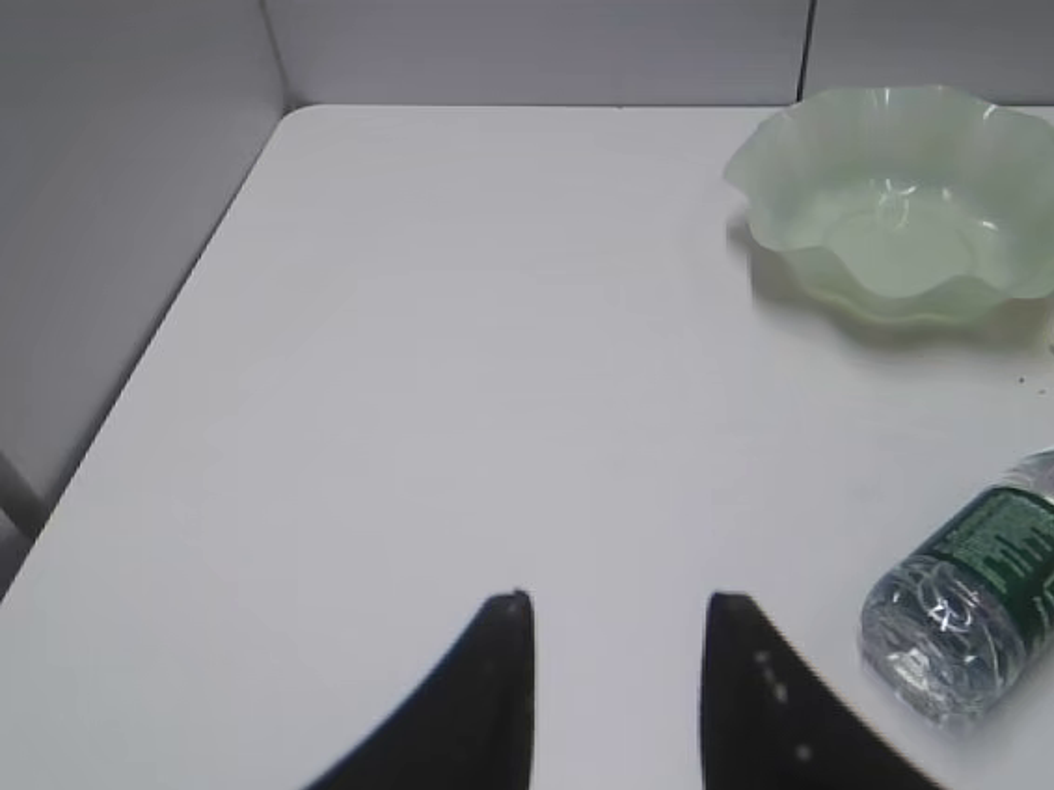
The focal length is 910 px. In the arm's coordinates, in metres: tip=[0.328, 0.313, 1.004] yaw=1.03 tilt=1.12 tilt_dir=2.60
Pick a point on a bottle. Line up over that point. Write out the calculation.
Bottle: pixel (1006, 584)
Going straight down, the gripper lands: below the image
Error right in the image ≈ 0.150 m
Error up in the image ≈ 0.132 m
Image right, in the arm's axes = (cos(yaw), sin(yaw)) = (cos(1.03), sin(1.03)) = (0.515, 0.857)
Image up, in the arm's axes = (-sin(yaw), cos(yaw)) = (-0.857, 0.515)
Move = error right × image right + error up × image up = 0.150 × (0.515, 0.857) + 0.132 × (-0.857, 0.515) = (-0.036, 0.197) m
Target = tip + move = (0.328, 0.313) + (-0.036, 0.197) = (0.292, 0.510) m
Length of the move = √((-0.036)² + 0.197²) = 0.200 m
Already lined up (within 0.02 m)? 0.200 ≥ 0.02, so no
